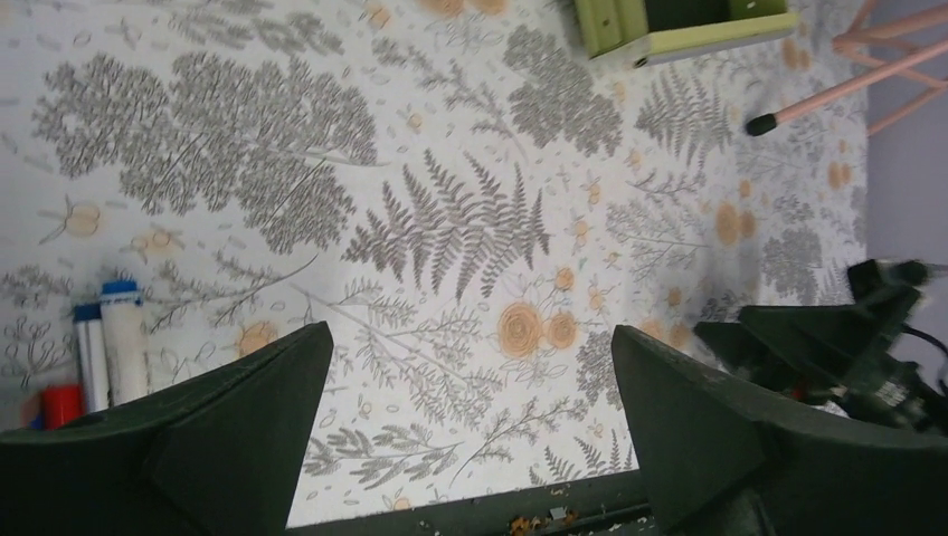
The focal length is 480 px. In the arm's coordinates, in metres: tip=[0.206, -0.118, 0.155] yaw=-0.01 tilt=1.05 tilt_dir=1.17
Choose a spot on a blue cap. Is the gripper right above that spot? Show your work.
Blue cap: at (87, 312)
Spot straight below the gripper: (328, 318)
Gap right in the picture ~ -0.107 m
Gap up in the picture ~ 0.006 m
Picture right, in the arm's axes = (cos(yaw), sin(yaw)) = (cos(-0.01), sin(-0.01)) = (1.000, -0.010)
Picture up, in the arm's axes = (-sin(yaw), cos(yaw)) = (0.010, 1.000)
Move = gap right * picture right + gap up * picture up = -0.107 * (1.000, -0.010) + 0.006 * (0.010, 1.000) = (-0.107, 0.007) m
Goal = tip + move = (0.206, -0.118) + (-0.107, 0.007) = (0.099, -0.111) m
Distance to move = sqrt((-0.107)**2 + 0.007**2) = 0.107 m
Lined up (within 0.02 m)? 0.107 >= 0.02, so no
